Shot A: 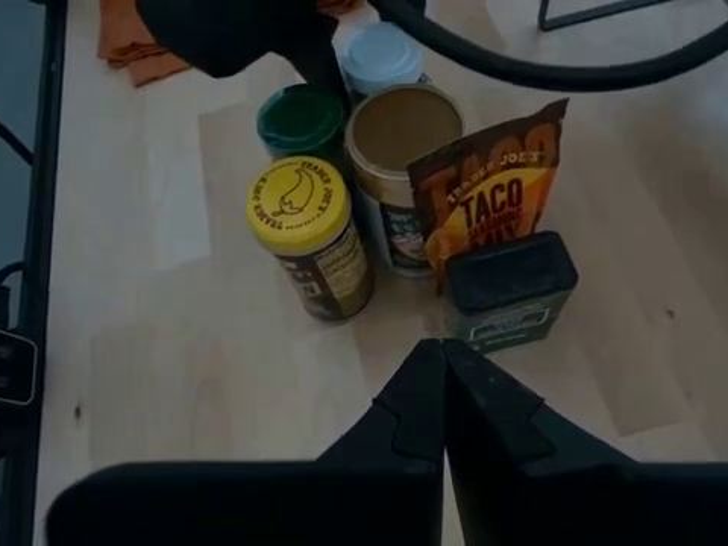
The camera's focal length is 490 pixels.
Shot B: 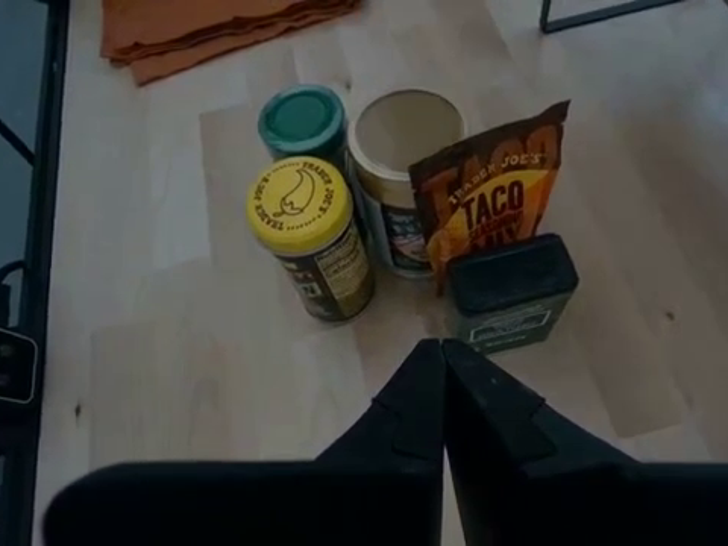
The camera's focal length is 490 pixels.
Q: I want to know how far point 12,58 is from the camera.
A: 0.483 meters
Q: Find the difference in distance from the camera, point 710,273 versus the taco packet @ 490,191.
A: 0.053 meters
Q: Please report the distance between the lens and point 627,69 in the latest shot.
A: 0.374 meters
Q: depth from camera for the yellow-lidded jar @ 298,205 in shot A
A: 0.227 meters
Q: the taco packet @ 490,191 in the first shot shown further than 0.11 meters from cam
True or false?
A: true
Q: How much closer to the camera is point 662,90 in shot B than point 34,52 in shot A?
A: 0.122 meters
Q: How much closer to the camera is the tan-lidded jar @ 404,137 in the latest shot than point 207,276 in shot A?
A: 0.113 meters
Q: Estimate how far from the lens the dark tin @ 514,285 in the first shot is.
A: 0.225 meters
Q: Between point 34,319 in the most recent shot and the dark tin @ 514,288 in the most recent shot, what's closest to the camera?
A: the dark tin @ 514,288 in the most recent shot
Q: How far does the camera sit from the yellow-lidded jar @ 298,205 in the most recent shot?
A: 0.228 meters
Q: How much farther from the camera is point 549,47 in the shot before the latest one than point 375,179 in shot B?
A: 0.162 meters
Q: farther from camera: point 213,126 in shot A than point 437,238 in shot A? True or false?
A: true
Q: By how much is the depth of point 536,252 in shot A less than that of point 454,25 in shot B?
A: 0.189 meters
